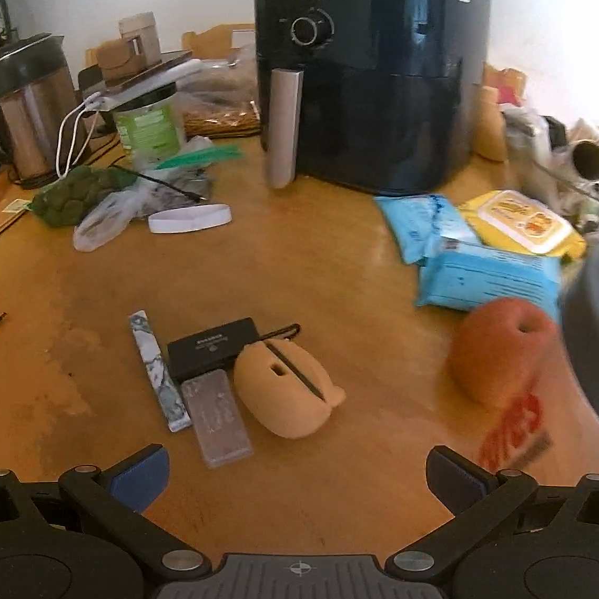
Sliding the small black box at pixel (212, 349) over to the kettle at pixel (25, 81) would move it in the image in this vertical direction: up.
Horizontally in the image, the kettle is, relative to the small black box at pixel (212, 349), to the left.
